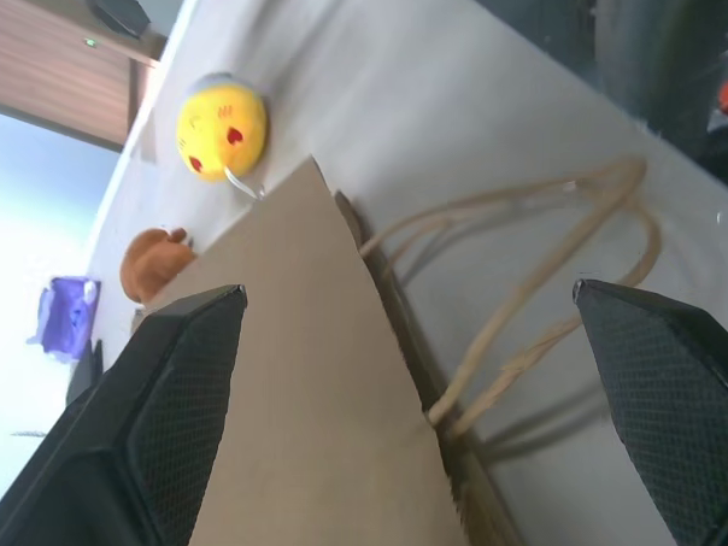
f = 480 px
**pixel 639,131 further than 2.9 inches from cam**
yes

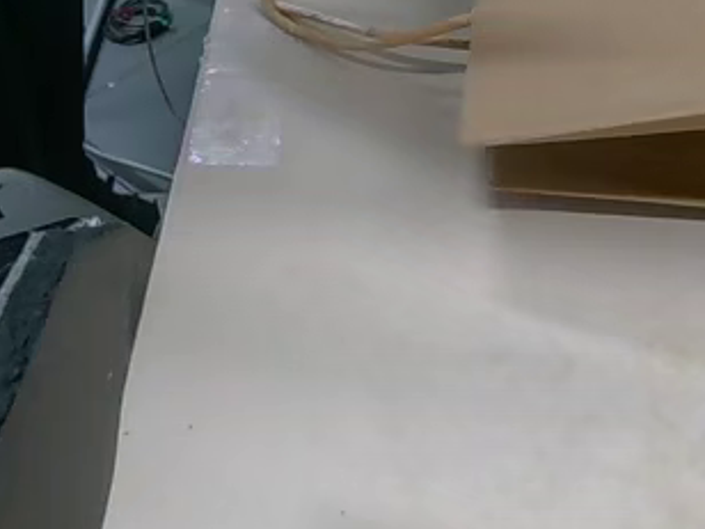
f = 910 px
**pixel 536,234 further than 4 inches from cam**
yes

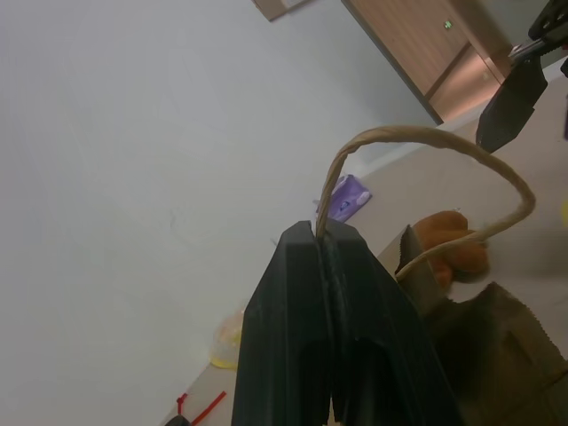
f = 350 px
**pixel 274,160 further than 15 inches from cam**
yes

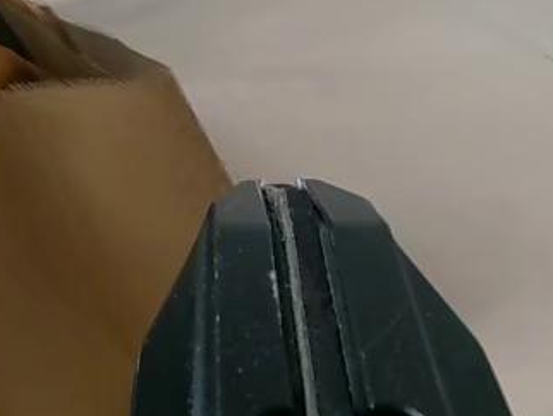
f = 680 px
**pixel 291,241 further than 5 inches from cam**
no

